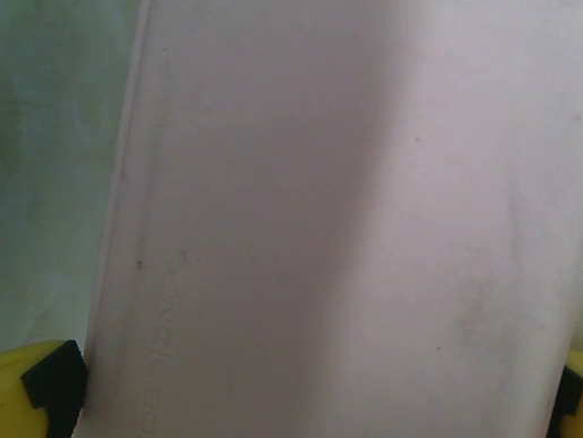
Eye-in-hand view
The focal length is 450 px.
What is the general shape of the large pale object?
Flat and roughly rectangular
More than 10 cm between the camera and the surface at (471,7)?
nope
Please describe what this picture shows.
The picture shows a close view of a pale, slightly marked box with faint embossed lettering on a greenish surface, with yellow and black gripper parts at the lower corners.
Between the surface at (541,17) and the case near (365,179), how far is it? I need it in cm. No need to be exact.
Estimated: 4 cm.
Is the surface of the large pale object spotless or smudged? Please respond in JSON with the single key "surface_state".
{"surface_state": "smudged"}
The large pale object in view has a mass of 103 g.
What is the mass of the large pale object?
The large pale object has a mass of 103 g.
